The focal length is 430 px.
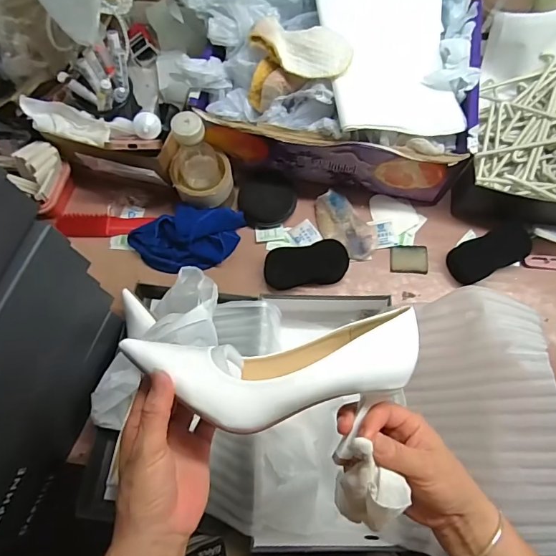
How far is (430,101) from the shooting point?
23.10 inches

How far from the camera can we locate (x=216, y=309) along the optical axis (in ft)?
1.924

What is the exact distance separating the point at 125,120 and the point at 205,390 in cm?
50.8

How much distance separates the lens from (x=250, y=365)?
39.2 centimetres

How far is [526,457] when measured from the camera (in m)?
0.389

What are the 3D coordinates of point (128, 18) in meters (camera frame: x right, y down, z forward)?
(-0.262, -0.459, 0.757)

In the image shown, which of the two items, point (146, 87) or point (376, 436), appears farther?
point (146, 87)

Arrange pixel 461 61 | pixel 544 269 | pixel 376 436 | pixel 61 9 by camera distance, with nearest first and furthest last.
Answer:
pixel 376 436, pixel 61 9, pixel 461 61, pixel 544 269

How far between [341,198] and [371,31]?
242mm

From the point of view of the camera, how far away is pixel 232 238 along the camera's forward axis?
2.208 ft

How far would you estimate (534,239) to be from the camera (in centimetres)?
64.6

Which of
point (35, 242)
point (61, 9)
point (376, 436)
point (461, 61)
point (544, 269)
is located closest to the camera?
point (376, 436)

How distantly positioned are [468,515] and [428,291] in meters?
0.365

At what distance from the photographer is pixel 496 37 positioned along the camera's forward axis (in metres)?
0.667

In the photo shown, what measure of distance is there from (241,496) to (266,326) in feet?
0.650

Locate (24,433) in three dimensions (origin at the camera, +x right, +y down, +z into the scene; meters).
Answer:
(-0.262, 0.160, 0.468)

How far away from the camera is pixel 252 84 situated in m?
0.574

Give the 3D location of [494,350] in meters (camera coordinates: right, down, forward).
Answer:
(0.221, 0.073, 0.424)

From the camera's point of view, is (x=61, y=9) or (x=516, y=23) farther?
(x=516, y=23)

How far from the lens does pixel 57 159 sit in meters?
0.659

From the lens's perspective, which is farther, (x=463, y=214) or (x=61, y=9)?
(x=463, y=214)

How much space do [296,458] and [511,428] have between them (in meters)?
0.250

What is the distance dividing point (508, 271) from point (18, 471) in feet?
2.333
